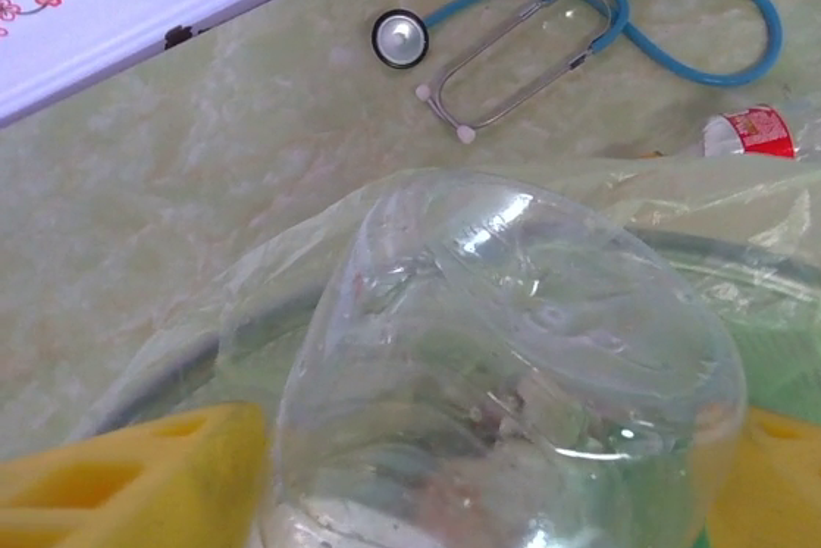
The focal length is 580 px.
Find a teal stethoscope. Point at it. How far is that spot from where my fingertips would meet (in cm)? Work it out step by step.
Where the fingertips would meet: pixel (476, 394), depth ≈ 9.5 cm
Teal stethoscope: pixel (400, 31), depth ≈ 45.5 cm
Ahead = object depth − fingertip depth = 45.5 − 9.5 = 36.0 cm
Right of the fingertips ≈ -5.6 cm
Down from the fingertips ≈ -17.4 cm
Straight-line distance = √(ahead² + right² + down²) = √(36.0² + (-5.6)² + (-17.4)²) = 40.4 cm
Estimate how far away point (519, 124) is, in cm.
44.5
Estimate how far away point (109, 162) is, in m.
0.460
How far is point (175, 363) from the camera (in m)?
0.112
